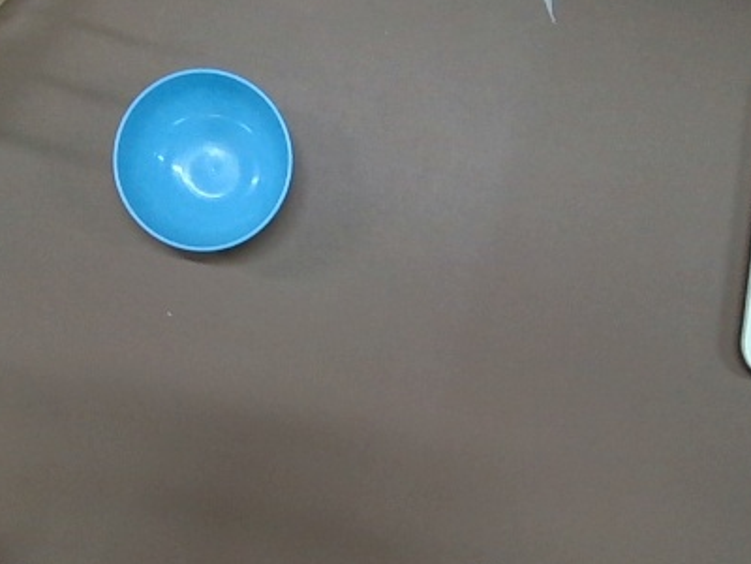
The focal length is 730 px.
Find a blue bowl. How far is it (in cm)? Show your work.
Location: (205, 158)
Edges: (202, 70), (202, 250)
Size in the image = 250 − 70 = 180 px
Actual size ≈ 13.6 cm
Distance from the camera = focal length × actual size ÷ size in the image = 730 × 13.6 ÷ 180 = 55.2 cm
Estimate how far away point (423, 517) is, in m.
0.60
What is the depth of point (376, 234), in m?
0.59
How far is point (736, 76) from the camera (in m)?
0.57
